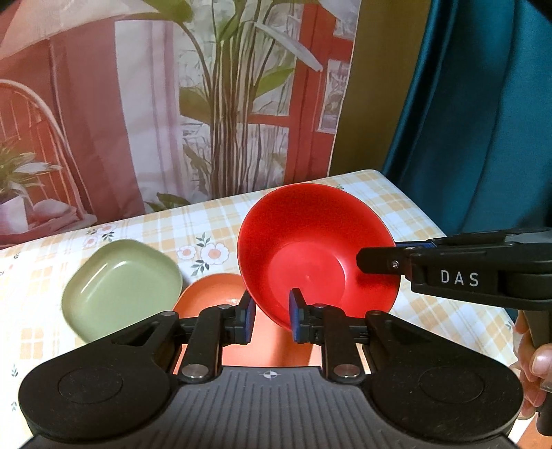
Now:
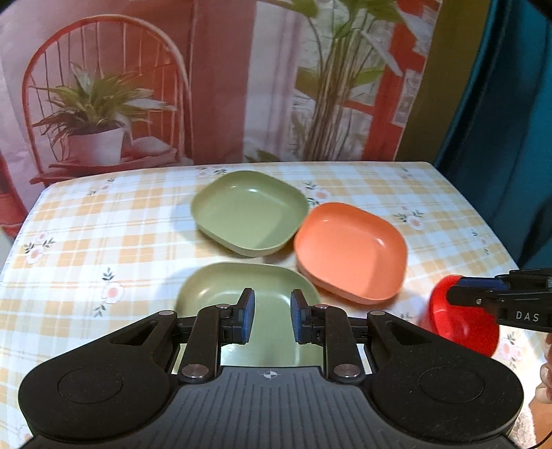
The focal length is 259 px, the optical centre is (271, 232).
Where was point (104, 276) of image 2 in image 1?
[12, 373]
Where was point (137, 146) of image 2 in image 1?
[39, 211]
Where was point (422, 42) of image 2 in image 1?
[345, 22]
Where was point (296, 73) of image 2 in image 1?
[178, 97]
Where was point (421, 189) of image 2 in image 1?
hidden
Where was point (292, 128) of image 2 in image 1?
[189, 162]
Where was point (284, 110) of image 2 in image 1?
[174, 144]
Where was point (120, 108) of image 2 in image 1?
[12, 177]
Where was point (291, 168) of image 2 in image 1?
[185, 216]
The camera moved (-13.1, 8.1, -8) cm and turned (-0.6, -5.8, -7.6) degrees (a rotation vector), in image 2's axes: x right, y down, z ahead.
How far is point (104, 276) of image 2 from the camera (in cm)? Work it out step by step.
In image 1: (12, 373)
Lens distortion: too large to triangulate
Estimated depth ≈ 27.7 cm
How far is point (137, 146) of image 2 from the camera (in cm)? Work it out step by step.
In image 1: (39, 211)
Lens distortion: too large to triangulate
Estimated depth ≈ 48.7 cm
